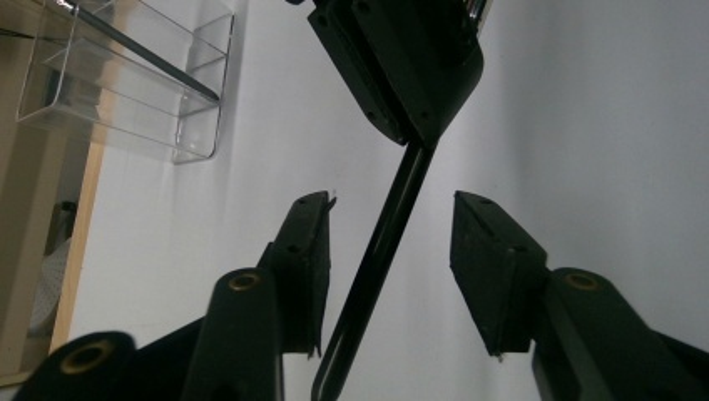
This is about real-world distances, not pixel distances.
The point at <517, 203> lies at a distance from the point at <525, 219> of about 0.8 cm.
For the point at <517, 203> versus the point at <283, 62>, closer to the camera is the point at <517, 203>.
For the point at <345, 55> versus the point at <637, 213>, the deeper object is the point at <637, 213>.
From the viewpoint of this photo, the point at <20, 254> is 113.6 cm away.
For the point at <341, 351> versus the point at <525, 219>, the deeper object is the point at <525, 219>.
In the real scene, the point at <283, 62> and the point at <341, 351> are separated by 21.8 cm, point to point.
